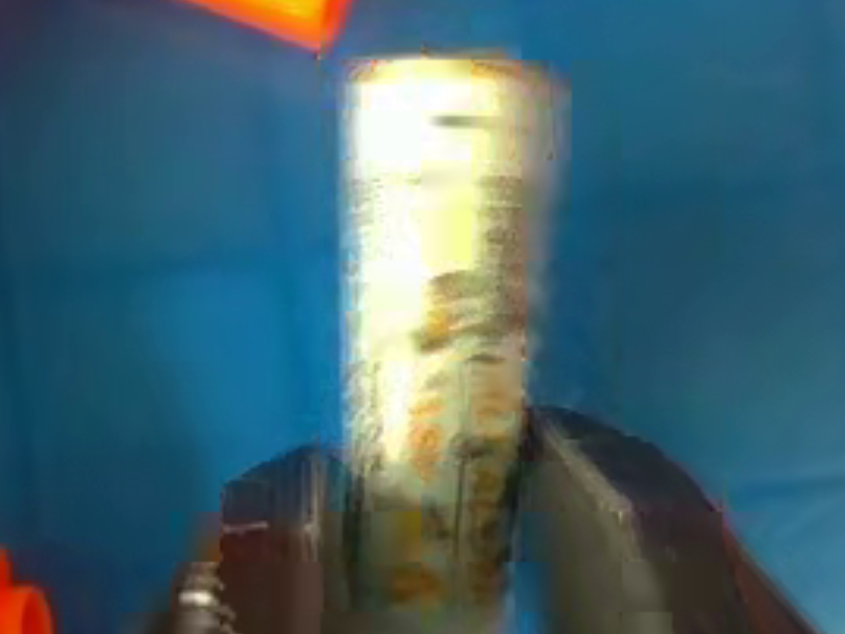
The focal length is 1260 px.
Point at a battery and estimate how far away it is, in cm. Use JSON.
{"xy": [450, 167], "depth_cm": 9.5}
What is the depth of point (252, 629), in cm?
7.3
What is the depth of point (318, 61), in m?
0.122
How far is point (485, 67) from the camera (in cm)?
9.5
